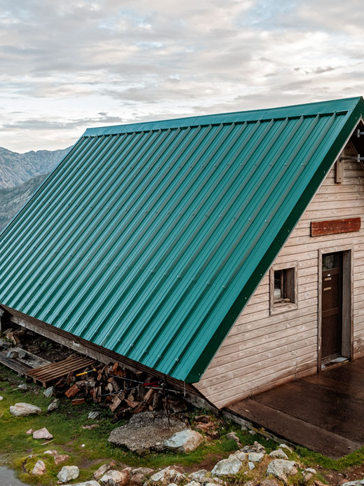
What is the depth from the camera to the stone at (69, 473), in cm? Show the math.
Edges: (57, 474), (79, 474)
Physical size parallel to the image plane ~ 32.0 cm
Size in the image = 79 - 57 = 22 px
Focal length ~ 500 px
Distance from the camera = focal length * physical size / size in the image = 500 * 32.0 / 22 = 727.3 cm
